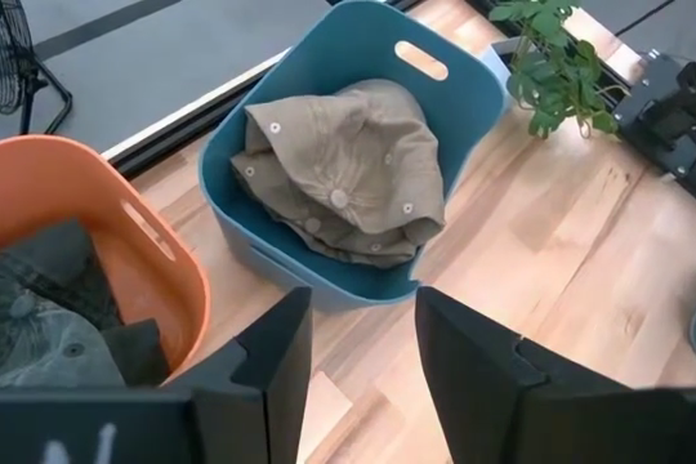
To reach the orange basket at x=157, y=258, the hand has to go left.
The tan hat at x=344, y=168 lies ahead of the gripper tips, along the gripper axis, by twenty-five centimetres.
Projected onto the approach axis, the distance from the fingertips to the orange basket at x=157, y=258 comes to twenty-one centimetres.
